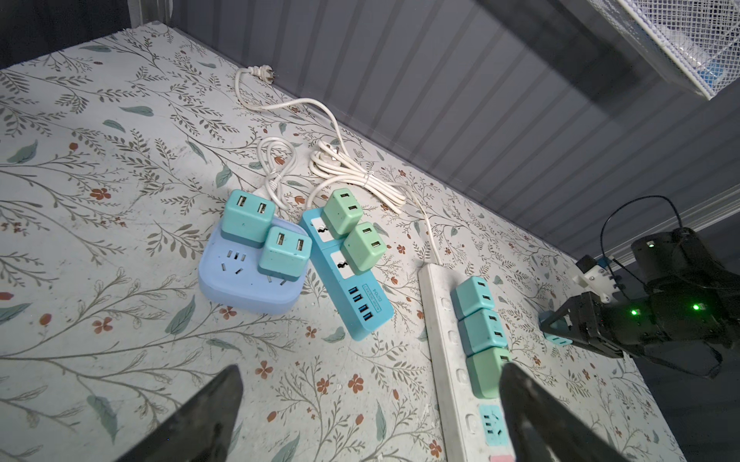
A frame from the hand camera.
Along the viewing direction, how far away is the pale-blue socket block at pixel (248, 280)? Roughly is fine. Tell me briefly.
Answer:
The distance between the lens and the pale-blue socket block at pixel (248, 280) is 25 cm.
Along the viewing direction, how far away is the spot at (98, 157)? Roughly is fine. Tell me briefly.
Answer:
The distance between the lens and the spot at (98, 157) is 27 cm.
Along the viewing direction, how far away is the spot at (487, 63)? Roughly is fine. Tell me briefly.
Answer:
The distance between the lens and the spot at (487, 63) is 48 cm.
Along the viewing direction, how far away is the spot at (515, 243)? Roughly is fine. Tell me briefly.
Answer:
The distance between the lens and the spot at (515, 243) is 62 cm.
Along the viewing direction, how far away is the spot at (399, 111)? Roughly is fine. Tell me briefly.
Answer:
The distance between the lens and the spot at (399, 111) is 55 cm.
